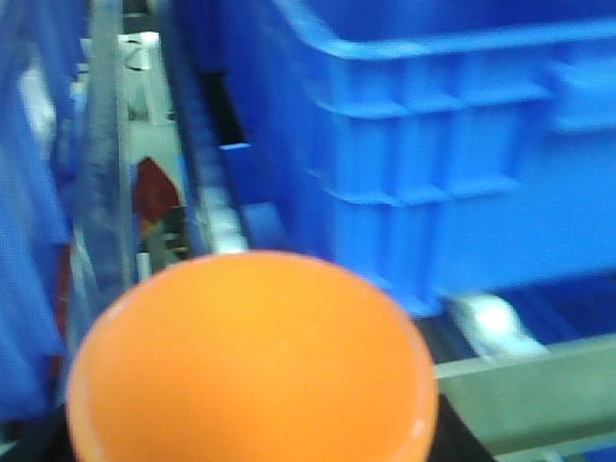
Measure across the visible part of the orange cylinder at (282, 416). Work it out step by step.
Real size ~ 4.7 cm
Edges: (67, 416), (435, 416)
Size in the image = 435 - 67 = 368 px
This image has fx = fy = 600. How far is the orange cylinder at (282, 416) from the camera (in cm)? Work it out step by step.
Distance from the camera = focal length * real size / size in the image = 600 * 4.7 / 368 = 7.7 cm
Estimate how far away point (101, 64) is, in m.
0.59
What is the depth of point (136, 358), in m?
0.08
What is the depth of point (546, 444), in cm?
34.5
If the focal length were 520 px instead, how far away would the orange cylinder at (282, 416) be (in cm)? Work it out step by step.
Distance from the camera = focal length * real size / size in the image = 520 * 4.7 / 368 = 6.6 cm
